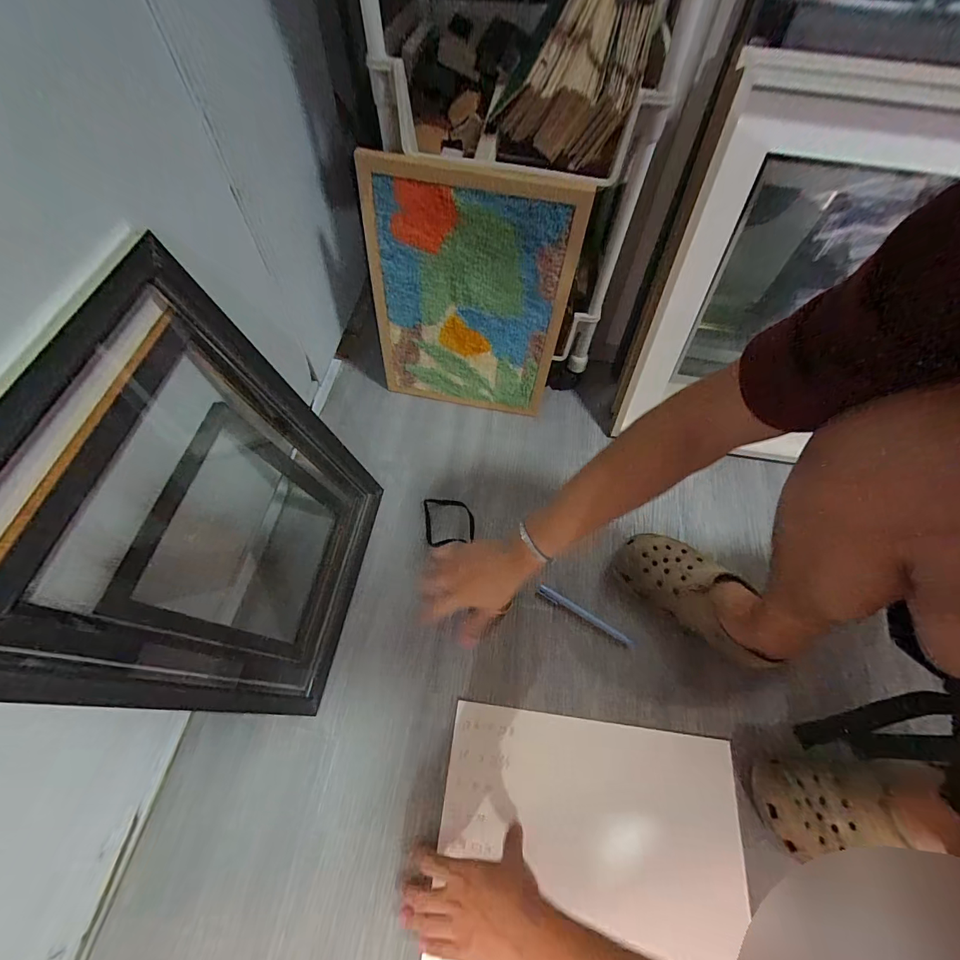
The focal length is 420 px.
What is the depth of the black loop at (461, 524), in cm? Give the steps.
Opposite edges: (424, 522), (475, 522)
Real size across the view ~ 7.9 cm
Size in the image = 475 - 424 = 51 px
Distance from the camera = focal length * real size / size in the image = 420 * 7.9 / 51 = 65.1 cm
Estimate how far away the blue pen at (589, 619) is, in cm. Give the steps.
Opposite edges: (536, 587), (631, 644)
Real size across the view ~ 15.9 cm
Size in the image = sqrt((631 - 536)**2 + (644 - 587)**2) = 111 px
Distance from the camera = focal length * real size / size in the image = 420 * 15.9 / 111 = 60.2 cm
